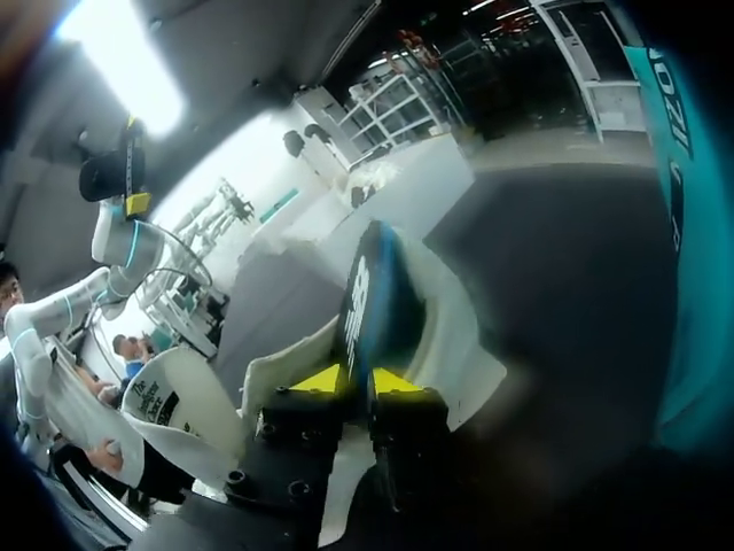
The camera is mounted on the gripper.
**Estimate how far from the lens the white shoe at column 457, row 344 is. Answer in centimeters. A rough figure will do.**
approximately 12 centimeters

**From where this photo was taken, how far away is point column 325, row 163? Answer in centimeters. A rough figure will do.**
approximately 431 centimeters

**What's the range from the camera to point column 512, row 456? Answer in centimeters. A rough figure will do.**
approximately 9 centimeters

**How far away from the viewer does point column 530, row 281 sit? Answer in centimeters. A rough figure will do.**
approximately 17 centimeters

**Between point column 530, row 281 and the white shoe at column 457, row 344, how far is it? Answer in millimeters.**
approximately 111 millimeters

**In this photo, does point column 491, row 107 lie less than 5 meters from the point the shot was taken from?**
yes

